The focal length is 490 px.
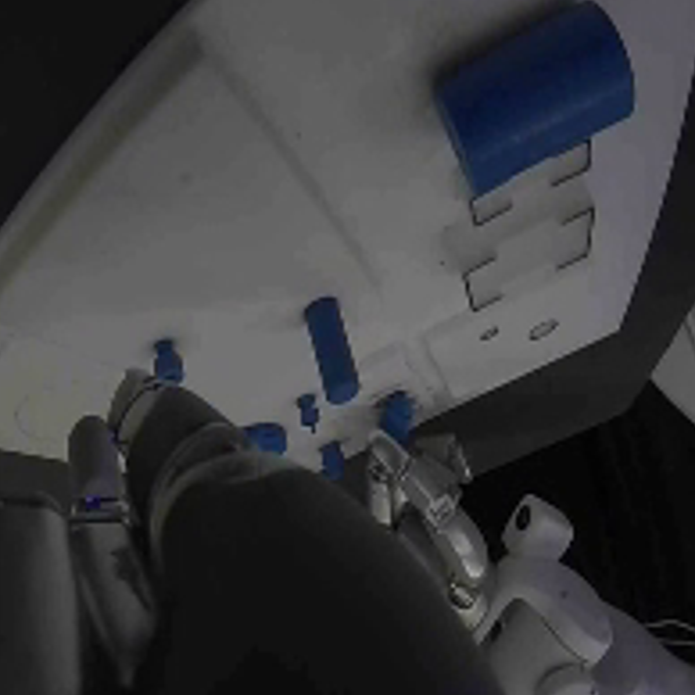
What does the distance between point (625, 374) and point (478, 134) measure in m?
0.51

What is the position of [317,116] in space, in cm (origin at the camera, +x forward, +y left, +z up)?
(16.3, 0.7, 6.3)

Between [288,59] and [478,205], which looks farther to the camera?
[478,205]

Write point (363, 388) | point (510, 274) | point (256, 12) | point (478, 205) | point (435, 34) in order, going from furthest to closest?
point (363, 388) > point (510, 274) > point (478, 205) > point (435, 34) > point (256, 12)

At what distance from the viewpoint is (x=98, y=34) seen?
117 mm

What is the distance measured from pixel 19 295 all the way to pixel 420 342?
0.24 m

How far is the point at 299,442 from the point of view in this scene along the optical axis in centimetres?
40.7

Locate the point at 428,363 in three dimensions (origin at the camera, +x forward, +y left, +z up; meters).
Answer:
(0.348, -0.057, -0.008)

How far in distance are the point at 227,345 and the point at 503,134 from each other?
0.14 metres

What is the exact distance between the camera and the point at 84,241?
0.14 metres

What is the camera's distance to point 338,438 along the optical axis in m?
0.43

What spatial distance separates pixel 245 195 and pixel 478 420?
1.400 feet

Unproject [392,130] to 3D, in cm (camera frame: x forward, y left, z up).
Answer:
(17.9, -1.8, 6.4)

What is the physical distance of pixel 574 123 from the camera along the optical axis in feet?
0.50

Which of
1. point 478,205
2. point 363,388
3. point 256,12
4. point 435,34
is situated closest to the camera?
point 256,12

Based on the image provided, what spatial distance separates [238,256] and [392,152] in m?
0.07

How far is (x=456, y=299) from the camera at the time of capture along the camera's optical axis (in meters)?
0.29

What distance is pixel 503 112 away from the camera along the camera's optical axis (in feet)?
0.50

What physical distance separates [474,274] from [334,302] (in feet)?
0.22

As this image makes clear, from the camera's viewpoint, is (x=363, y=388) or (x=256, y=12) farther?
(x=363, y=388)

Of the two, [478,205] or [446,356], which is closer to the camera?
[478,205]

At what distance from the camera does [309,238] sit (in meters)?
0.19

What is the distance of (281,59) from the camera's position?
5.53 inches
